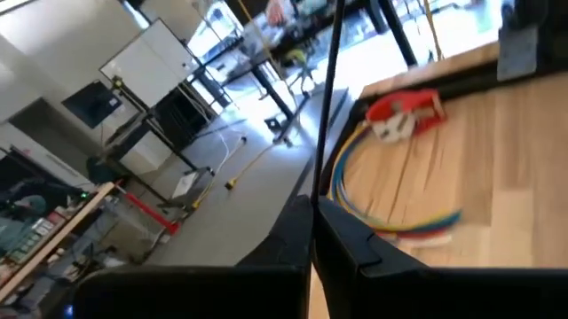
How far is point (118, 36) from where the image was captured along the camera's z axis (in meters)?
3.743

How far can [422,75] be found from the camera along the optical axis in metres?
0.539

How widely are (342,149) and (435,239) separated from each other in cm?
25.3

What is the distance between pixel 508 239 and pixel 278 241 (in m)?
0.331

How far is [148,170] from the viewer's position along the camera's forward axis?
3649mm

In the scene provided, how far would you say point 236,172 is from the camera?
9.109 ft

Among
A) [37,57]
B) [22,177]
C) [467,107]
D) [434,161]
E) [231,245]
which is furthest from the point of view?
[37,57]

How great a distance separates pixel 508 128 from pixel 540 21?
220 mm

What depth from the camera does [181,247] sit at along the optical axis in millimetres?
2419

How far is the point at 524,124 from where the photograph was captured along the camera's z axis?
373 millimetres

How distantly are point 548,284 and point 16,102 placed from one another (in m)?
4.655

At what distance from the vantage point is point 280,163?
2.390 metres

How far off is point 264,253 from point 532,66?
531 millimetres

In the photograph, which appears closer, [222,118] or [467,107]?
[467,107]

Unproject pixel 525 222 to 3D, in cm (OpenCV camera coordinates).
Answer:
(25.0, 6.3, 29.7)

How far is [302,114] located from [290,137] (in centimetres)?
33.3

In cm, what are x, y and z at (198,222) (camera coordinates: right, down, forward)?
(-78.5, 53.7, 254.8)

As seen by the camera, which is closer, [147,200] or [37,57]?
[147,200]

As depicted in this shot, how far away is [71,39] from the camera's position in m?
3.519

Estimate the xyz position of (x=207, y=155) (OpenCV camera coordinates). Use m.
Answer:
(-0.987, -0.086, 3.567)

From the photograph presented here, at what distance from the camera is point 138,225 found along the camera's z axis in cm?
297.7

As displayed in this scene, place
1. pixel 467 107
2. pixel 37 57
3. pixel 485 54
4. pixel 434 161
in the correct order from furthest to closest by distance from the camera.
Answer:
pixel 37 57 > pixel 485 54 > pixel 467 107 > pixel 434 161

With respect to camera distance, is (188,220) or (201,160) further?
(201,160)
